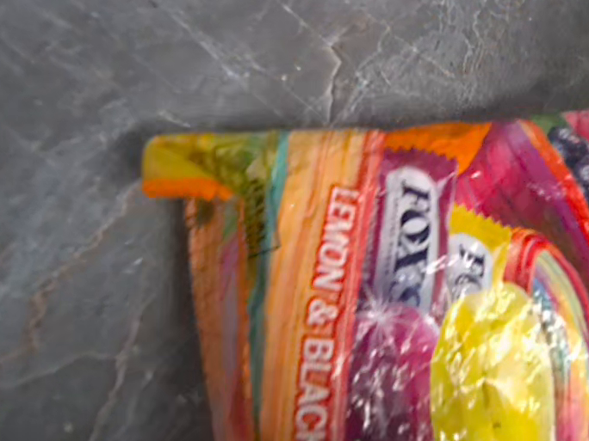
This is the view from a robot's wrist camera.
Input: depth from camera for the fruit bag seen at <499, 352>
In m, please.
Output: 0.107 meters
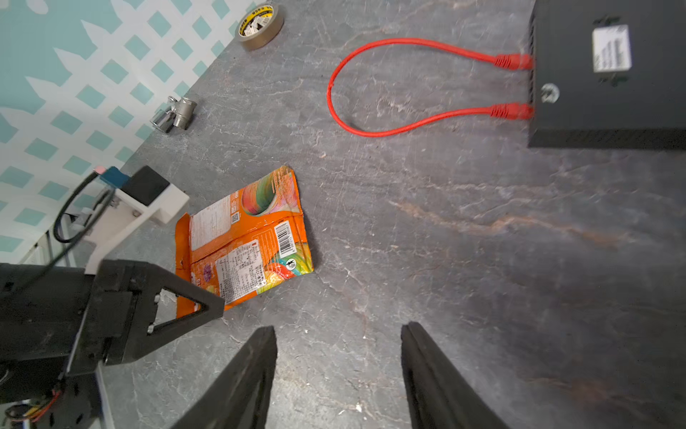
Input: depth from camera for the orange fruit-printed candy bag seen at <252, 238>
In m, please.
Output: 0.277 meters
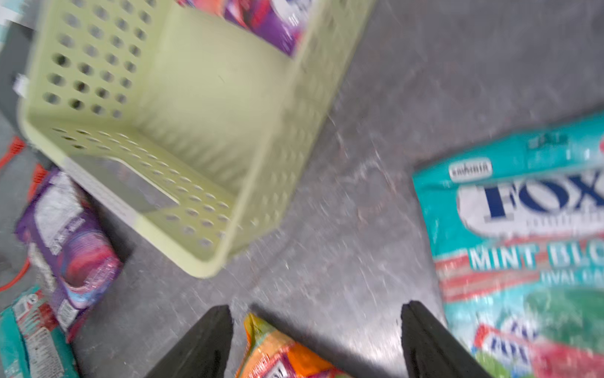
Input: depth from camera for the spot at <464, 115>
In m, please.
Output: 0.163 meters
